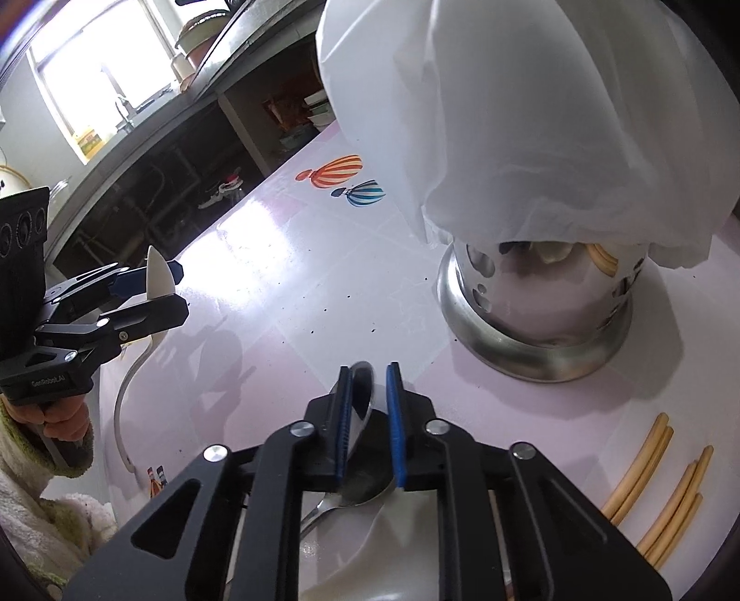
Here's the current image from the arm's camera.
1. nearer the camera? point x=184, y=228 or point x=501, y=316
That's point x=501, y=316.
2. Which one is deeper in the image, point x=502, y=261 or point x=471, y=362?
I'd go with point x=471, y=362.
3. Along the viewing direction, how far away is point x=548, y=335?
Somewhere near 10.1 centimetres.
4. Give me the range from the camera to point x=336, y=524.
Looks like 10.1 centimetres.
